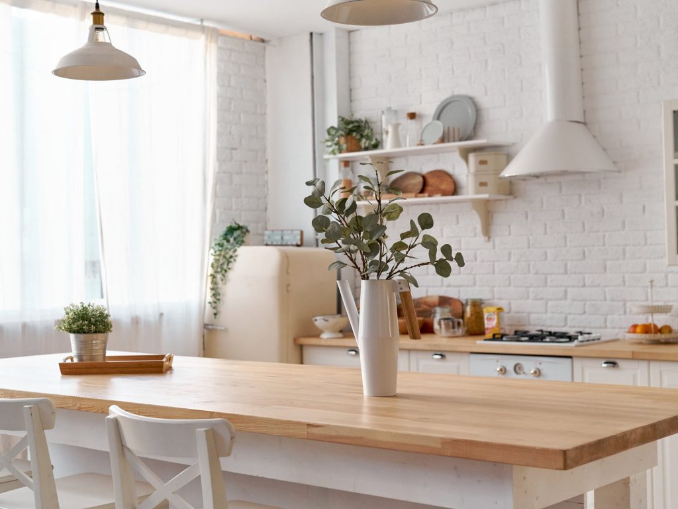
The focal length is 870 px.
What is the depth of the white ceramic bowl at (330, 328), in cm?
552.7
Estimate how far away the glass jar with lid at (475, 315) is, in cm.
534.0
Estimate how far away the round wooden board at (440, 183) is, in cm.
562.5
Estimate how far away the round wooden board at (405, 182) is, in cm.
578.1
